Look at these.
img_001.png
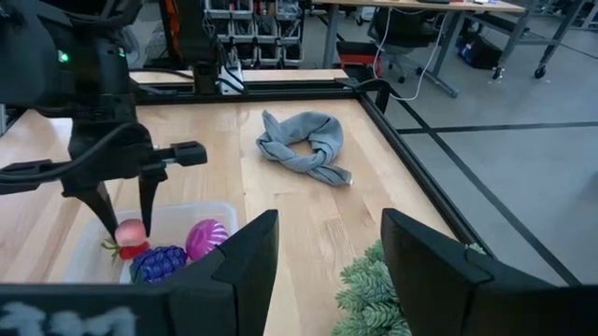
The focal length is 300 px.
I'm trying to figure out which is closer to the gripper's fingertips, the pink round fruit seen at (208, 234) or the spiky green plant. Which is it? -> The spiky green plant
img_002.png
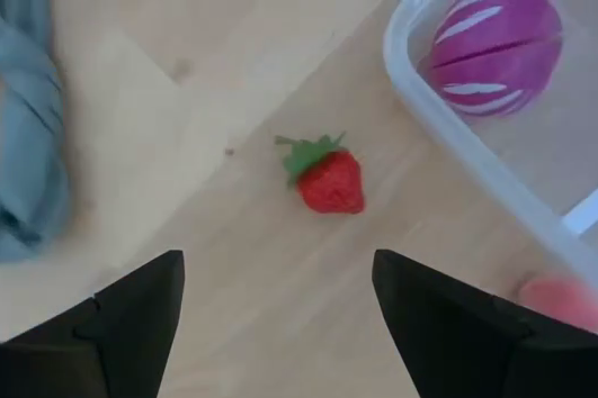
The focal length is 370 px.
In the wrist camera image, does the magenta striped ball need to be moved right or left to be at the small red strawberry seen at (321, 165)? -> Left
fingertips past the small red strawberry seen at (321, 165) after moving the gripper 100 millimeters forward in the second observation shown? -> Yes
